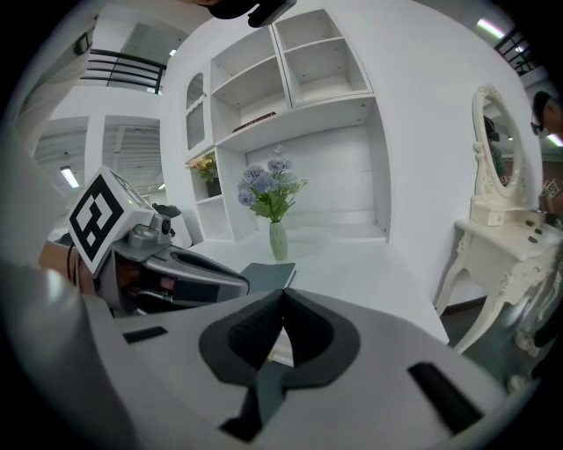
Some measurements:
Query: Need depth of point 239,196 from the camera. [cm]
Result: About 30.9 centimeters
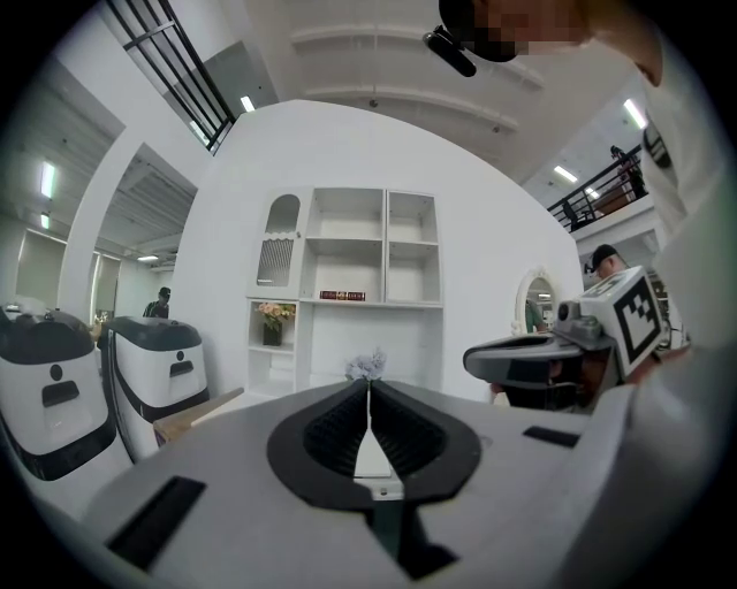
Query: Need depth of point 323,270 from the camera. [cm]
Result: About 107.0 centimeters
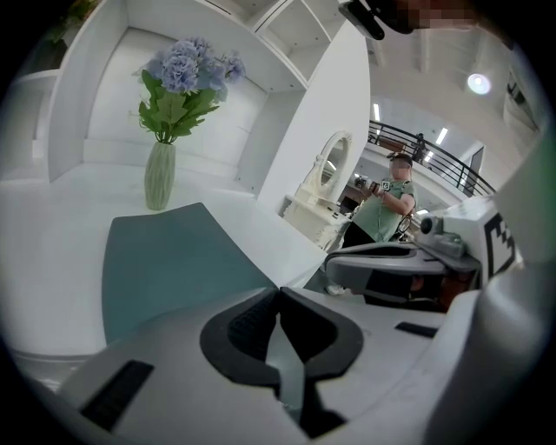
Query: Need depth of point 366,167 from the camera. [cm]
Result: About 335.7 centimeters
